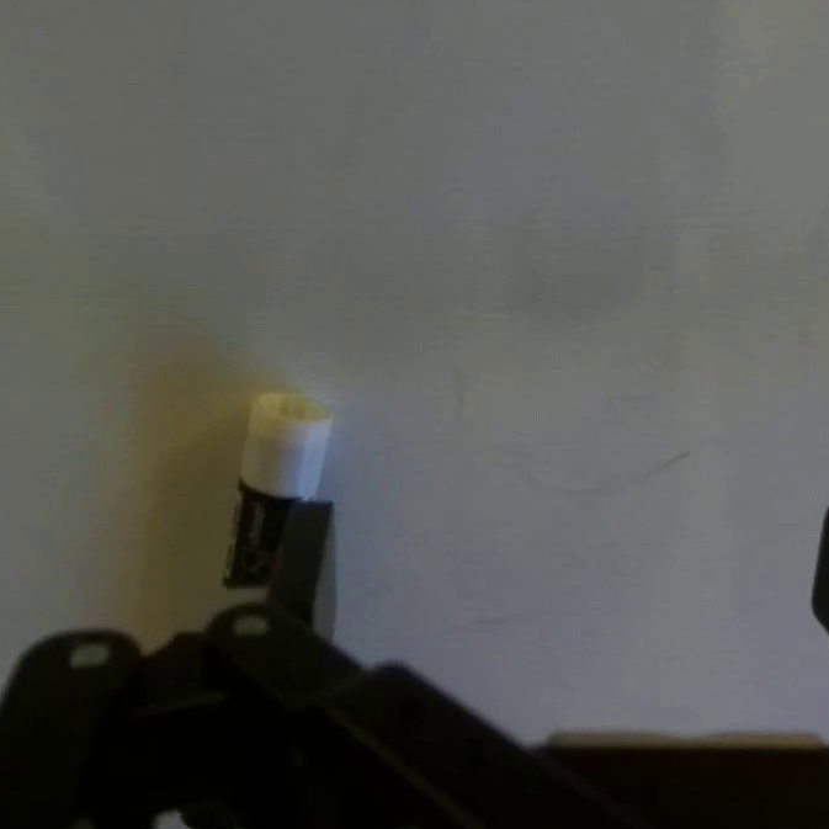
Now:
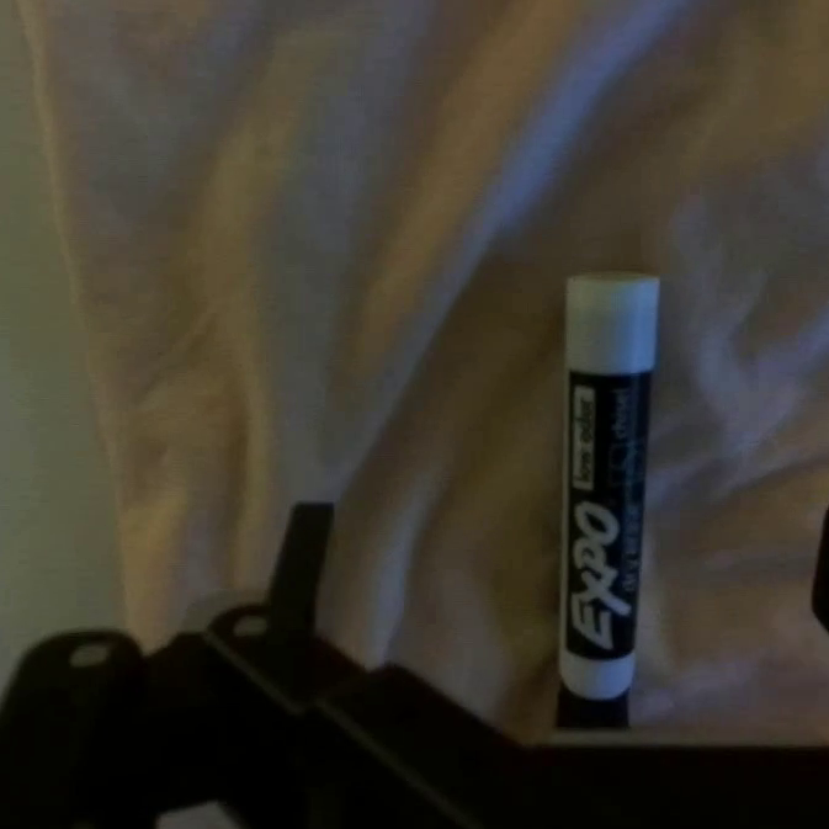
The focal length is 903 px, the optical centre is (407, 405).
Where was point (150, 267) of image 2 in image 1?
out of view
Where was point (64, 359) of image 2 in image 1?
out of view
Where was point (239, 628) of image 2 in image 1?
on the gripper
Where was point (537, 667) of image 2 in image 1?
out of view
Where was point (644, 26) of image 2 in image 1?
out of view
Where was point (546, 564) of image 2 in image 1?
out of view
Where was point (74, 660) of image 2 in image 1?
on the gripper
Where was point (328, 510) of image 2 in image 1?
on the gripper
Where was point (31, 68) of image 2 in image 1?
out of view
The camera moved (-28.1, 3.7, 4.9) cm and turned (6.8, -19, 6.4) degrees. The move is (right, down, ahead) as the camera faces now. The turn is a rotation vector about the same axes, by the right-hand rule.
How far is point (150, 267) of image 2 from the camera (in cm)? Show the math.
In image 1: out of view, so can't triangulate
Depth by eye ~ 20.9 cm
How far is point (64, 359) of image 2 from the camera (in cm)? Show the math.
In image 1: out of view, so can't triangulate
Depth by eye ~ 22.7 cm
